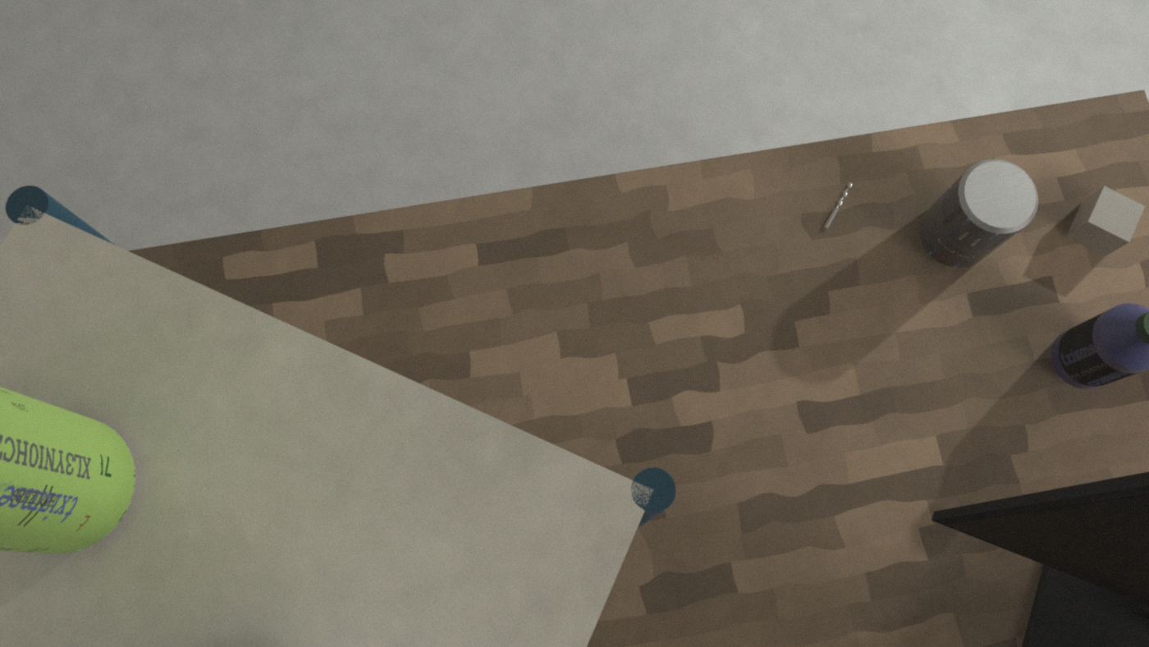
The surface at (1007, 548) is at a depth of 80cm.
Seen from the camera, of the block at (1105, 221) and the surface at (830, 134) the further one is the surface at (830, 134).
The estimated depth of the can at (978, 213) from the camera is 90cm.
